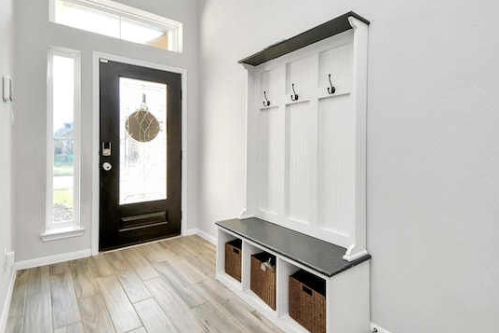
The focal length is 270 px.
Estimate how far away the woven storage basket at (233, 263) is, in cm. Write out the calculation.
Endpoints: (235, 238), (235, 279)
Actual span ≈ 33.6 cm
Span in the image = 279 - 238 = 41 px
Distance from the camera = focal length · actual span / span in the image = 270 · 33.6 / 41 = 221.3 cm
